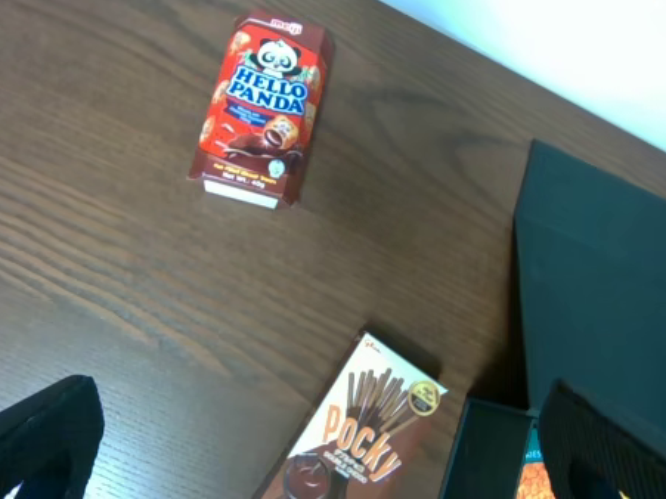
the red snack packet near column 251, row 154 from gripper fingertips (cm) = 27
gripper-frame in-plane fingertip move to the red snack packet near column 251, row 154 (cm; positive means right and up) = [-5, -3]
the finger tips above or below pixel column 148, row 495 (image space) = above
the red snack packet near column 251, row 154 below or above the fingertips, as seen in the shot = above
